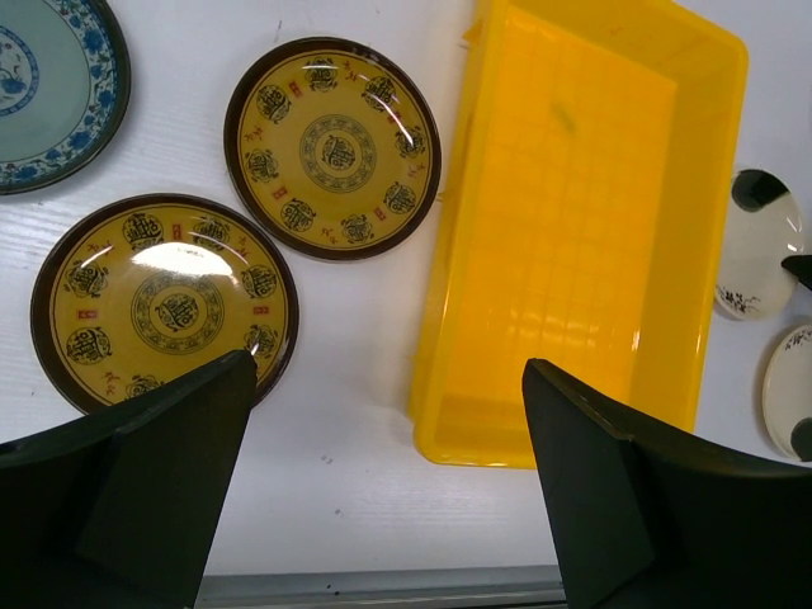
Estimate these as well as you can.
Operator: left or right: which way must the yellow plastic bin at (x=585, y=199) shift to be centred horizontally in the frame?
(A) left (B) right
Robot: A
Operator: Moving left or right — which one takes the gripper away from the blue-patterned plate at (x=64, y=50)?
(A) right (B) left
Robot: A
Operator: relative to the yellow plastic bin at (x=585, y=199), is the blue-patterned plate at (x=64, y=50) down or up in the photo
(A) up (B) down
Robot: A
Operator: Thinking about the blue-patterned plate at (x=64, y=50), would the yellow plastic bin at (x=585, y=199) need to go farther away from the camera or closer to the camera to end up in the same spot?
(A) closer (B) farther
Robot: A
